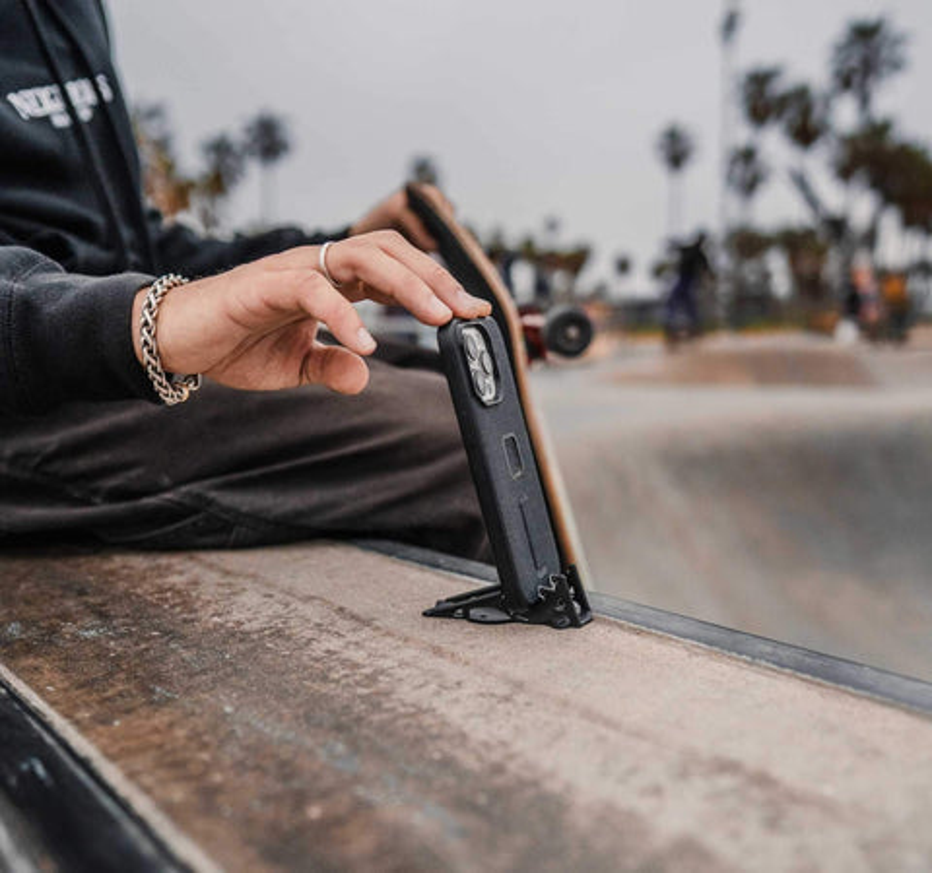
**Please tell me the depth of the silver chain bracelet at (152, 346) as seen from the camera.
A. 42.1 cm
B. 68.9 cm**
B.

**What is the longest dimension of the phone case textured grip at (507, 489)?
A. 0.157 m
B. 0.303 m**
A.

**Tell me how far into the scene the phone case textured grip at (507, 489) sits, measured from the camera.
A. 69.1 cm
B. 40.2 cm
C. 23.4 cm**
A.

